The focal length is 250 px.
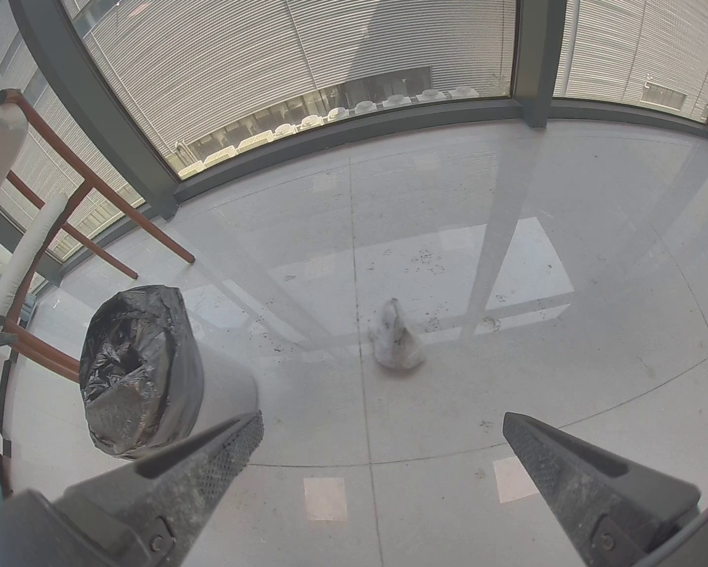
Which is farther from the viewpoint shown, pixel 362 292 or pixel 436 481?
pixel 362 292

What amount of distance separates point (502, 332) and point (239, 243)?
0.675 m

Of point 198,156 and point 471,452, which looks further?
point 198,156

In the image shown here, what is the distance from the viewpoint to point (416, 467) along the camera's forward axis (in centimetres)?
32.8

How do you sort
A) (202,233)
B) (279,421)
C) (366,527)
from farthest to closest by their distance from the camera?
(202,233)
(279,421)
(366,527)

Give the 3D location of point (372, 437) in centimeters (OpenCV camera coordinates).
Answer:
(2.5, 24.9, 37.1)

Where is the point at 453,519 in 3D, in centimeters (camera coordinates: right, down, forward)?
(13.8, 35.2, 27.1)

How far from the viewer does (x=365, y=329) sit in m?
0.464

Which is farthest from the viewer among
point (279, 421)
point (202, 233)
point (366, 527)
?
point (202, 233)

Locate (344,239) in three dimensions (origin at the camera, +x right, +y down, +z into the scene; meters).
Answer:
(-0.023, -0.099, 0.577)

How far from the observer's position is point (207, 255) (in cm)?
71.1

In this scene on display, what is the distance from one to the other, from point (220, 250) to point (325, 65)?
2.041 feet

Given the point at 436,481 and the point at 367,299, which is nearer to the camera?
the point at 436,481

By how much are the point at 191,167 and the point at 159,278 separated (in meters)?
0.439

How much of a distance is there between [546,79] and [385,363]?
0.874 meters

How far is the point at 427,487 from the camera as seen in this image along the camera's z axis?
1.009 ft

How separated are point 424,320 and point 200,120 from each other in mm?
945

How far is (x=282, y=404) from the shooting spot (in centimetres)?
44.3

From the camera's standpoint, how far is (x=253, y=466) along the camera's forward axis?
403 millimetres

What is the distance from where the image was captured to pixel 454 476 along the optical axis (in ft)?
0.993

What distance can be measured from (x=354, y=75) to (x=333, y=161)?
27.6 centimetres

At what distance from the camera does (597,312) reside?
0.330 meters

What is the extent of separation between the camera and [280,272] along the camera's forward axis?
587mm
